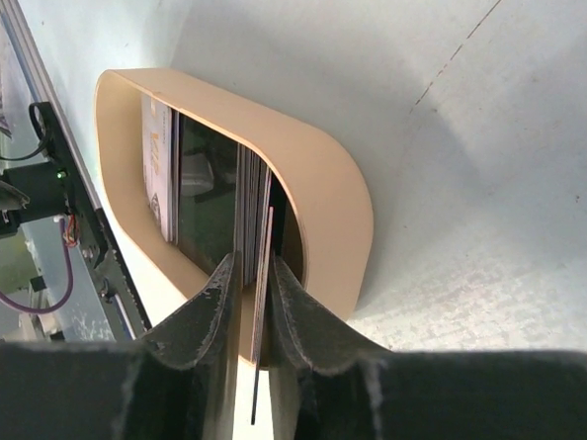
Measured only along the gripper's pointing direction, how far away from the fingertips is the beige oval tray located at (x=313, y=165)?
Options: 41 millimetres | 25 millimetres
25 millimetres

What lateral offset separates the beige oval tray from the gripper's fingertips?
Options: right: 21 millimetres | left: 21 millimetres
right: 21 millimetres

